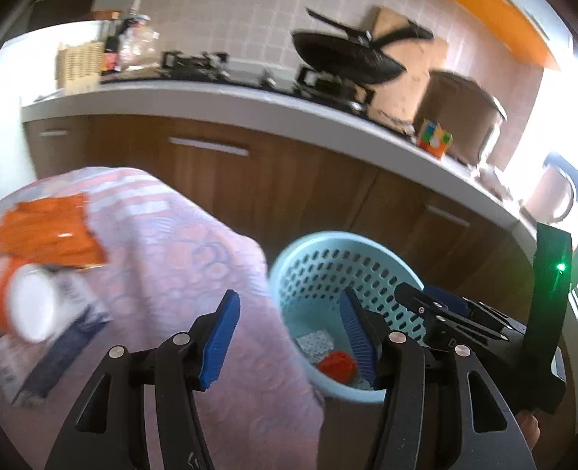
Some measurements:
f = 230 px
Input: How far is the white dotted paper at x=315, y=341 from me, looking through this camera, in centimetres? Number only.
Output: 47.3
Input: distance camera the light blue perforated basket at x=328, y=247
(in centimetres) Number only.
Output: 38.3
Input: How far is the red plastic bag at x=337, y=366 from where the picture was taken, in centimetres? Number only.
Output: 37.8
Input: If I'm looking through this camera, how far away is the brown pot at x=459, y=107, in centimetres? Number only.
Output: 41.5
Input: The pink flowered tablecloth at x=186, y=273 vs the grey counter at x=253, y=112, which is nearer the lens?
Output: pink flowered tablecloth
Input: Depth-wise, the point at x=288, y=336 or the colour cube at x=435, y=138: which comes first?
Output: point at x=288, y=336
